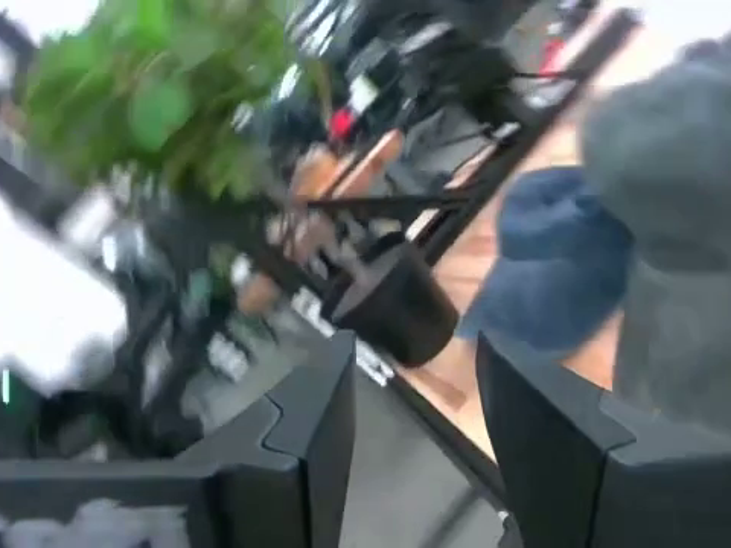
What distance is the surface at (524, 417) from the camera at? Reply in plain English. -> Depth: 0.080 meters.
What's the camera's distance to the surface at (584, 254)? Reply in plain English. -> 0.354 meters from the camera.
Which has the lower depth value, the surface at (492, 178) or the surface at (433, 430)? Reply in plain English. -> The surface at (433, 430) sits closer.
Camera distance of the surface at (273, 78)? Reply in plain English. -> About 0.392 meters from the camera.
What is the depth value of the surface at (227, 178)? Reply in plain English. -> Estimated at 0.448 meters.
Range to the surface at (436, 226)? Reply in plain English. -> That's 0.667 meters.
Estimate how far the surface at (492, 178) lies from the surface at (436, 226) in the physical scene. Reply in plain English. -> 0.096 meters
